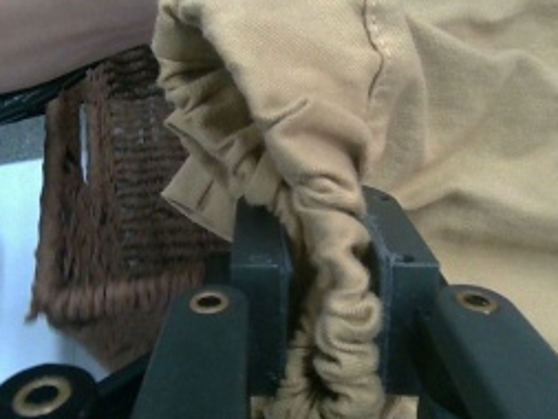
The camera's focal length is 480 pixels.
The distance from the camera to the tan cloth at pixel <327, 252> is 7.6 cm.
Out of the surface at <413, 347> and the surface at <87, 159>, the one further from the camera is the surface at <87, 159>.
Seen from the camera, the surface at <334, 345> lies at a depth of 7.5 cm.
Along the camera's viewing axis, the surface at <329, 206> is 7.8 cm out.
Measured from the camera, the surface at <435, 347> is 6.9 cm away.
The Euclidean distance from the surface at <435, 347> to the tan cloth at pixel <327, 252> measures 2.1 cm.
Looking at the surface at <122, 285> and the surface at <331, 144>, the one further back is the surface at <122, 285>.
